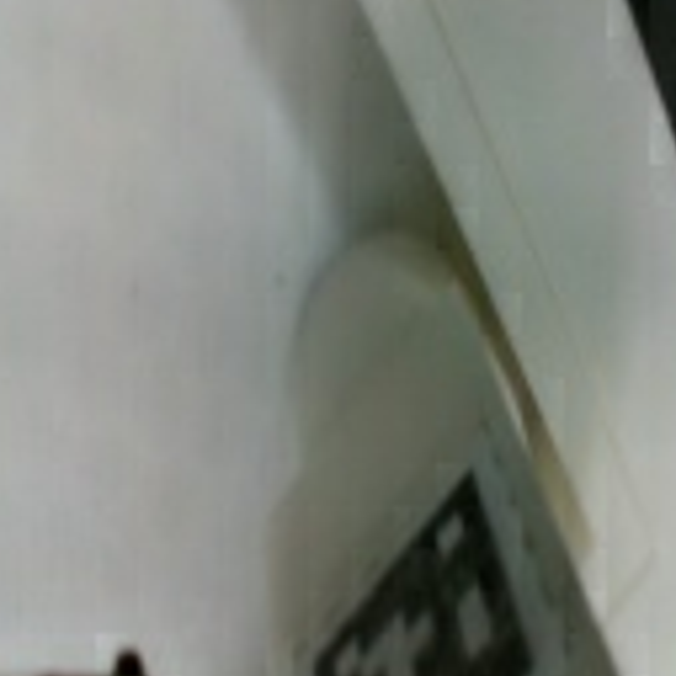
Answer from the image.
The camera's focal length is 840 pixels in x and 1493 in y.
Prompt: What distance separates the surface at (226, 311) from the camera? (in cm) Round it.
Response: ~13cm.

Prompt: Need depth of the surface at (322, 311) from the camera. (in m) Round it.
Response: ~0.13m.

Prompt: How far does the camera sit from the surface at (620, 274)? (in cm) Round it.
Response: ~11cm.

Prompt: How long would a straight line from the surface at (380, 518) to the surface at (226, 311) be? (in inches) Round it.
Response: ~2in.

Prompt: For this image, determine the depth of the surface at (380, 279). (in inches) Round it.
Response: ~5in.

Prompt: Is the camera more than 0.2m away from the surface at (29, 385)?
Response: No.

